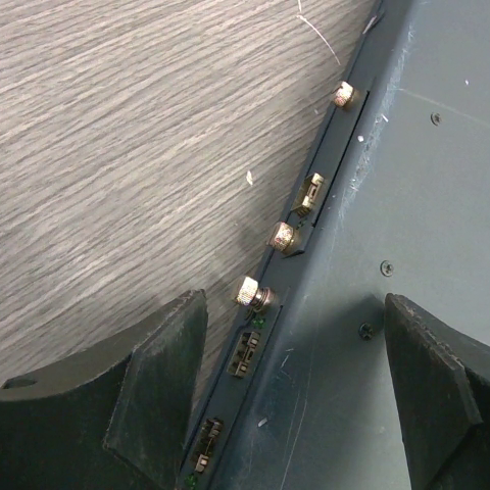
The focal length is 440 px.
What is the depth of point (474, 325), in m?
0.172
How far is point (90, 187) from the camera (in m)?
0.156
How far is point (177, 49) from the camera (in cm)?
17.9
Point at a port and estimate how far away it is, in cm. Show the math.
Pixel: (248, 342)
Endpoints: (235, 376), (252, 332)
Apparent size = sqrt((252 - 235)^2 + (376 - 332)^2) = 47 px
Real size ≈ 1.5 cm
Depth = focal length * real size / apparent size = 440 * 1.5 / 47 = 14.0 cm
